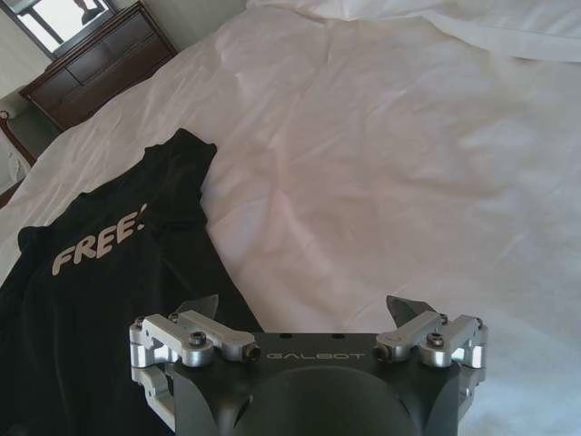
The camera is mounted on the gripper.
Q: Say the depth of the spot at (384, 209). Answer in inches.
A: 12.1 in
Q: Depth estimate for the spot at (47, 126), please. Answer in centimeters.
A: 295.9 cm
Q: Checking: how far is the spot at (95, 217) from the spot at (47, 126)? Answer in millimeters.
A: 2983 mm
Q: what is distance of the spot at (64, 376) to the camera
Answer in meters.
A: 0.364 m
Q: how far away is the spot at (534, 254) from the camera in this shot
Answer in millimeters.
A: 220 mm
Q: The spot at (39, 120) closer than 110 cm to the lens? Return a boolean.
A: False
